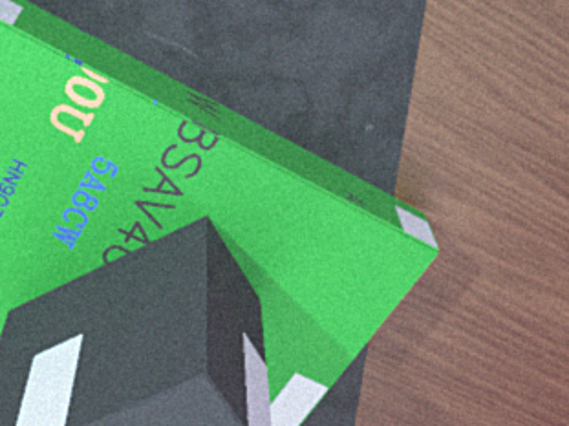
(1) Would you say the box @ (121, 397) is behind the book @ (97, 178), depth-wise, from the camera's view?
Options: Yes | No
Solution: No
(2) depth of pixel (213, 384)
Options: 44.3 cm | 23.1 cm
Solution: 23.1 cm
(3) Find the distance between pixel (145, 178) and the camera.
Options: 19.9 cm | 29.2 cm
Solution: 29.2 cm
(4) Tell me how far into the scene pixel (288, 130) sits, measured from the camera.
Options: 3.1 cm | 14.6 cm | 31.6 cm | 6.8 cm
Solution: 31.6 cm
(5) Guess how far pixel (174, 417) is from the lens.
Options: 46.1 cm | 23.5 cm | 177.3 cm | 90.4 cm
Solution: 23.5 cm
